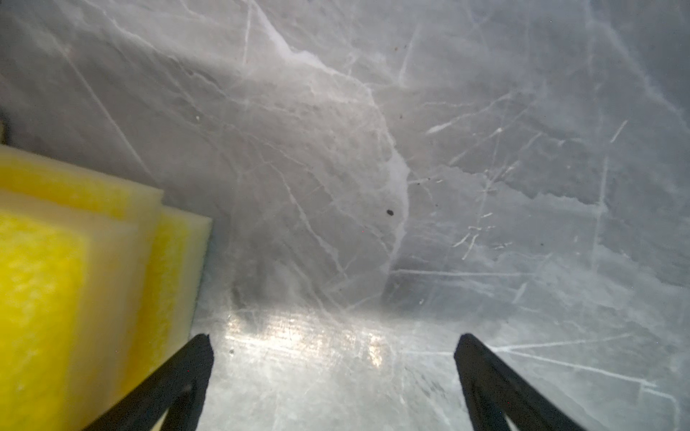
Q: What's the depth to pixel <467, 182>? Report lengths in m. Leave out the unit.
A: 0.112
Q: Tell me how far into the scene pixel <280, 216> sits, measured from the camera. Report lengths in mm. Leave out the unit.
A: 109
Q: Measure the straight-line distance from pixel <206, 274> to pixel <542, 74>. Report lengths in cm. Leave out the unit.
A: 17.4
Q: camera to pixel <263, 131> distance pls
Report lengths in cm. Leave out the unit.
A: 10.5
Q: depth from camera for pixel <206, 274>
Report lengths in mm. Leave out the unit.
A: 111
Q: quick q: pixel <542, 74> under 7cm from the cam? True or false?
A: False.
